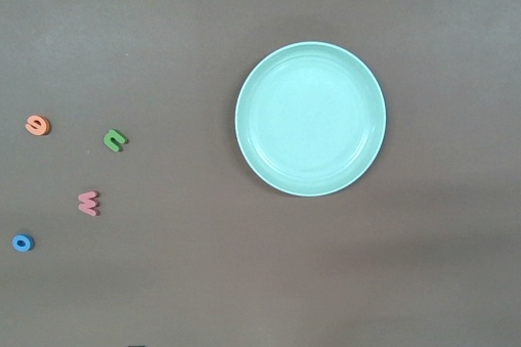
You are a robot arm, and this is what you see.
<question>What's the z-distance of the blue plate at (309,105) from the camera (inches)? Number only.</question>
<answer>20.9</answer>
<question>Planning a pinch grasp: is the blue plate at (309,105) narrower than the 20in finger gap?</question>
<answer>Yes.</answer>
